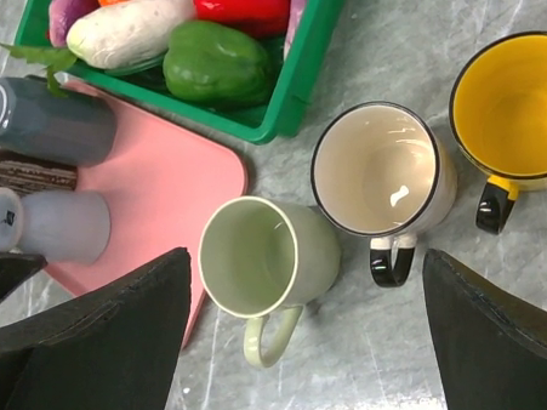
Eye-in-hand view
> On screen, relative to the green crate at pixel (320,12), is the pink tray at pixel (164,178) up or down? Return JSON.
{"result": "down"}
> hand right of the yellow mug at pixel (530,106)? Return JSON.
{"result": false}
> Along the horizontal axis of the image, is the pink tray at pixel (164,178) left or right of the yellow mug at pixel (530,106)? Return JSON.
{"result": "left"}
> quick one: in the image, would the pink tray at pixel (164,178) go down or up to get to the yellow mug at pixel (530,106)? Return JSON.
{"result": "up"}
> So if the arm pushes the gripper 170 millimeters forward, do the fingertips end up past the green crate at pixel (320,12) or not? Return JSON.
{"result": false}
